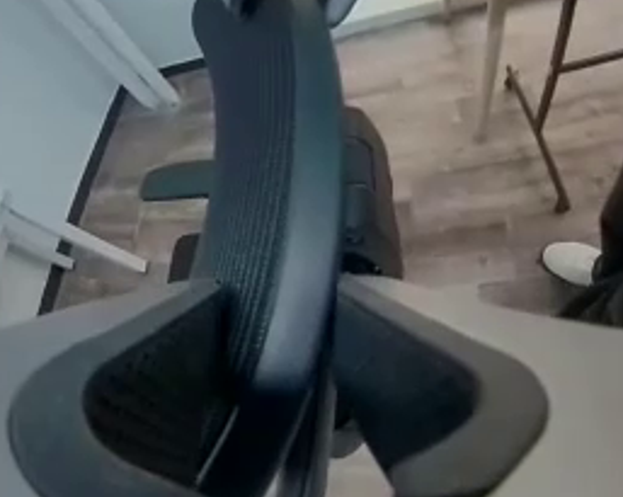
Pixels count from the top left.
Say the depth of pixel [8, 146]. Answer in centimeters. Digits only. 143.3
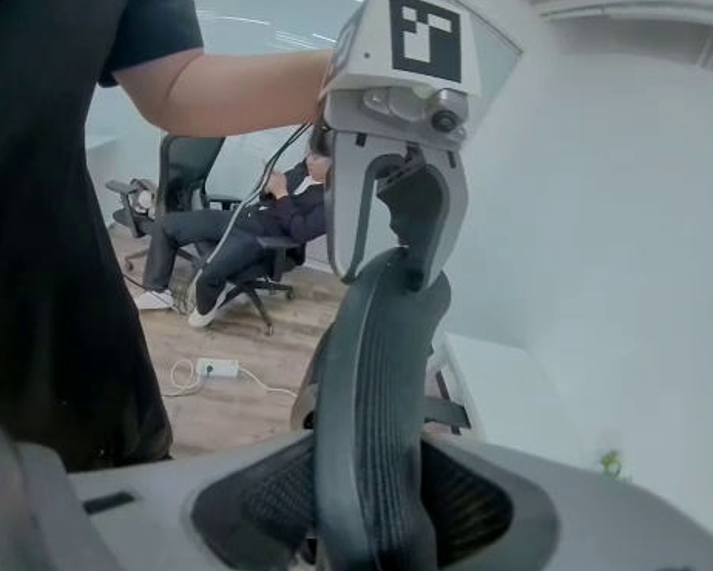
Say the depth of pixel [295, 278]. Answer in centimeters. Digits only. 209.1
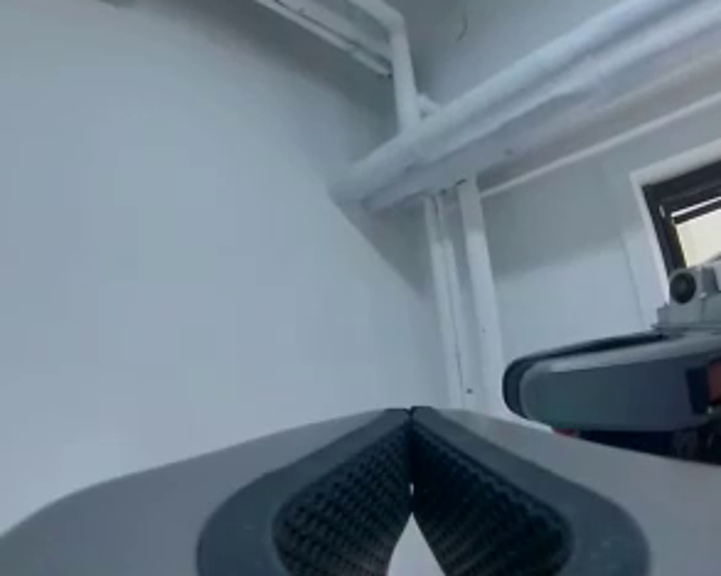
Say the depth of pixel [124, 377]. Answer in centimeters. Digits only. 112.3
